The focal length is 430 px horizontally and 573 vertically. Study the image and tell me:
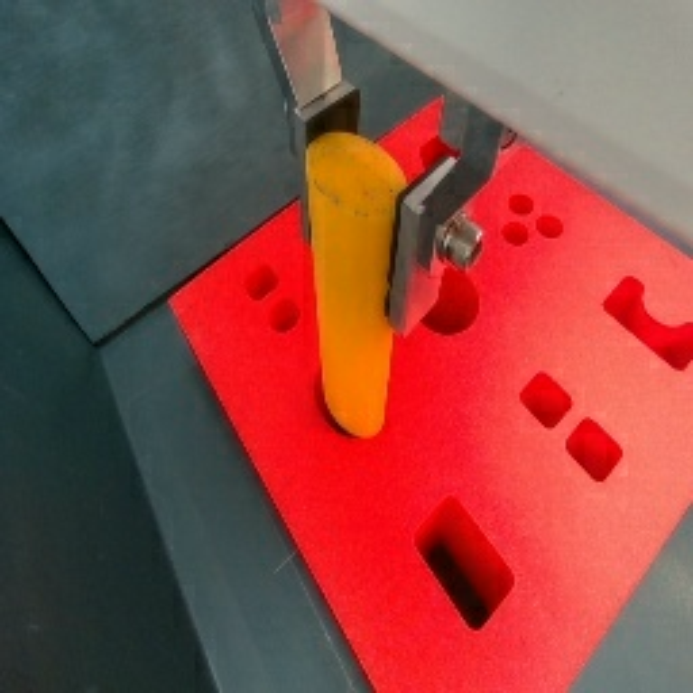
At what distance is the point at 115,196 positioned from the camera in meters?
0.296

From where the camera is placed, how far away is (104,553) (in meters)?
0.191

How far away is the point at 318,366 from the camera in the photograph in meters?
0.217

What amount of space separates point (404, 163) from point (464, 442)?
153 mm

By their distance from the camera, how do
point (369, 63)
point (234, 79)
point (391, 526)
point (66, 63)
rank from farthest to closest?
point (369, 63)
point (234, 79)
point (66, 63)
point (391, 526)

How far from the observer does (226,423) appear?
0.265 m

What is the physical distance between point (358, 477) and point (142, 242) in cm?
21.6

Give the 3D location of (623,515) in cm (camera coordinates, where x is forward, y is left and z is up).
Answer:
(17.0, -11.6, -5.1)

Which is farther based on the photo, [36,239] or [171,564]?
[36,239]

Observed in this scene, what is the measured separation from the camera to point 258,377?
21.7 centimetres

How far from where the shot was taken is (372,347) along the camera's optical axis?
0.150 m

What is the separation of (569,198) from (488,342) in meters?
0.099

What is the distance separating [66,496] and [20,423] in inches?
1.29

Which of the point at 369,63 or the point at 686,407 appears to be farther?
the point at 369,63

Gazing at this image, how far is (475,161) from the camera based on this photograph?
106 mm

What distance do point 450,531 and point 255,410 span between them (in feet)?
0.338

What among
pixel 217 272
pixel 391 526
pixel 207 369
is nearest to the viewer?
pixel 391 526

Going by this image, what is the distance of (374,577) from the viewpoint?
0.554ft

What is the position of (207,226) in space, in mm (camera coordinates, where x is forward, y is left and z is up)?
(320, 99, 70)

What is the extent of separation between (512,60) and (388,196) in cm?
5.4

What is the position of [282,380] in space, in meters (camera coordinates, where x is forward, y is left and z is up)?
(0.215, 0.028, -0.012)

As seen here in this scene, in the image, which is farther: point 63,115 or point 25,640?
point 63,115

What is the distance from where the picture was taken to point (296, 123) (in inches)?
5.19
